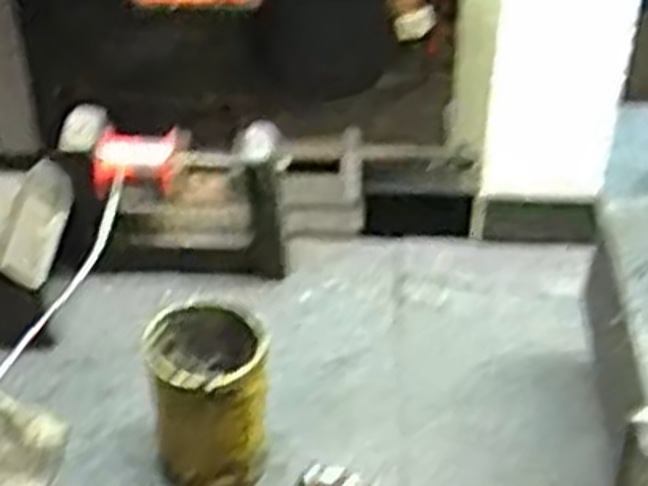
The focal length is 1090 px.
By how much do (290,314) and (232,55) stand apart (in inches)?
81.53

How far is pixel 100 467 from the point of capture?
747 mm

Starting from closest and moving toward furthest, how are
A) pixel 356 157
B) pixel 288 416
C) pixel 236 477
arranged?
1. pixel 236 477
2. pixel 288 416
3. pixel 356 157

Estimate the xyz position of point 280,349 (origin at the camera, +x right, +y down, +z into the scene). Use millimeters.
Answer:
(-34, 80, 834)

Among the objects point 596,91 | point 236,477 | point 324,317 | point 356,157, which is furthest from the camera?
point 356,157

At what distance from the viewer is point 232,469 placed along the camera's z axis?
71.5cm

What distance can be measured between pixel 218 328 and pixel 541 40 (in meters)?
0.403

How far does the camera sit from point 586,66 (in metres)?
0.950

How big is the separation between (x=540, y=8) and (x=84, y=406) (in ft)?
1.617

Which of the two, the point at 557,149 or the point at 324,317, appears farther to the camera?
the point at 557,149

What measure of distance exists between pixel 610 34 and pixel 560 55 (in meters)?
0.042

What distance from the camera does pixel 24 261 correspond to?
79.7 cm

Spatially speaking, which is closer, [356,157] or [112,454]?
[112,454]

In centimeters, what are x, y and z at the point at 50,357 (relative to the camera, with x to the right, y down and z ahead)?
(-20.8, 8.7, 81.7)

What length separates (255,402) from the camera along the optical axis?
69.3cm

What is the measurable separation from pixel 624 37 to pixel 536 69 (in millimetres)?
74

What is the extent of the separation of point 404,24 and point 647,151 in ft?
1.933

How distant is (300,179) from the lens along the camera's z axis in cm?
119.5

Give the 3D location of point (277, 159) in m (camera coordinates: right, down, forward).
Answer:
(-0.035, -0.062, 0.809)

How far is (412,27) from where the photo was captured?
52.75 inches

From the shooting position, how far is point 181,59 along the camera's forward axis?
2.784 m

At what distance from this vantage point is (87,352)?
2.658ft

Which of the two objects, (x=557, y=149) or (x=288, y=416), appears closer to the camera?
(x=288, y=416)
